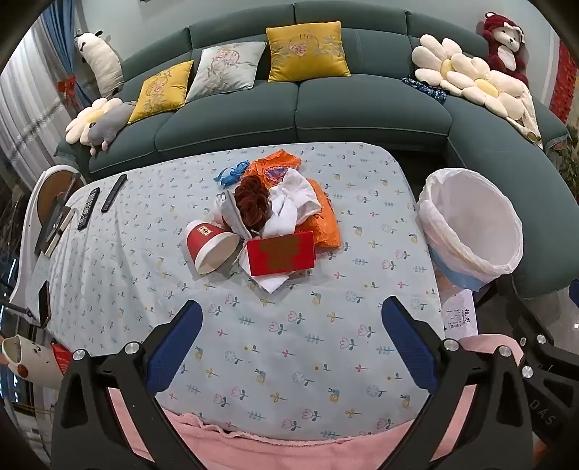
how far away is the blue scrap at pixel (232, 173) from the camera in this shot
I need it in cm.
Approx. 45.7 cm
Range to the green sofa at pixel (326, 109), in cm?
Approx. 77.5 cm
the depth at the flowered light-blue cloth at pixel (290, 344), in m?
Approx. 0.270 m
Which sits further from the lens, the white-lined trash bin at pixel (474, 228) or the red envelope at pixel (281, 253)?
The white-lined trash bin
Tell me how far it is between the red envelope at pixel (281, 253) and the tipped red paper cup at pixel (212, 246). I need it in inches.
Approx. 4.4 in
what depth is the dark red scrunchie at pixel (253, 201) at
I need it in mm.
Approx. 301 mm
